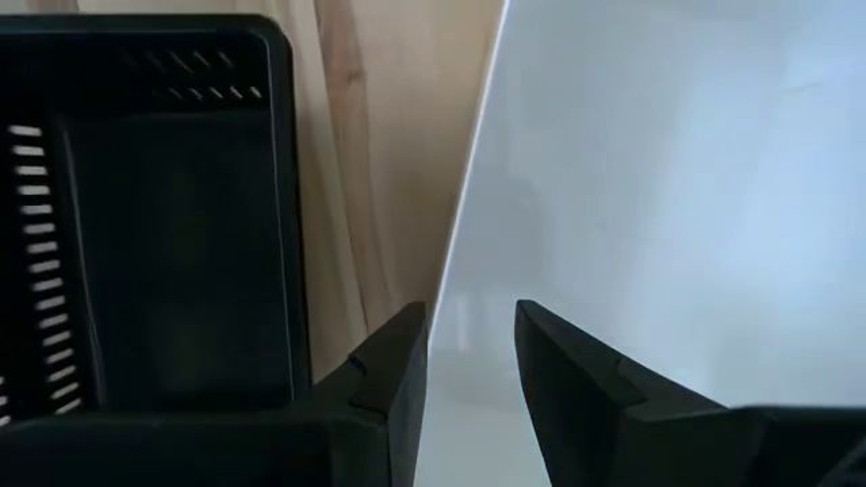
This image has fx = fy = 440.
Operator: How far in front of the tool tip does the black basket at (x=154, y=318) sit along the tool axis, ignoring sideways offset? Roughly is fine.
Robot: 6cm.
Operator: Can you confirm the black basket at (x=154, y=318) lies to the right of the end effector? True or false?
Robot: False.
